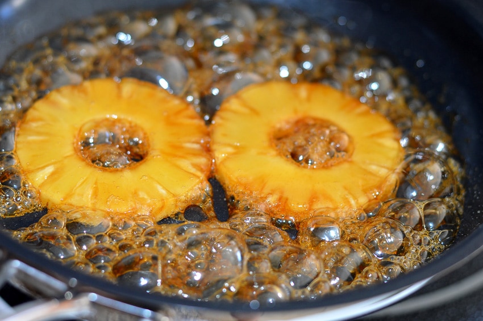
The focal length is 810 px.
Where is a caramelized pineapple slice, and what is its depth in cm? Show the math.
Position in the image: (115, 148)
Opposite edges: (17, 136), (210, 160)
Size in pixels = sqrt((210 - 17)^2 + (160 - 136)^2) = 194 px
Real size ≈ 8.4 cm
Depth = focal length * real size / size in pixels = 810 * 8.4 / 194 = 35.1 cm
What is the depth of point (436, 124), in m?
0.393
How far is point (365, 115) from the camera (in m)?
0.373
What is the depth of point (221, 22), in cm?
42.4
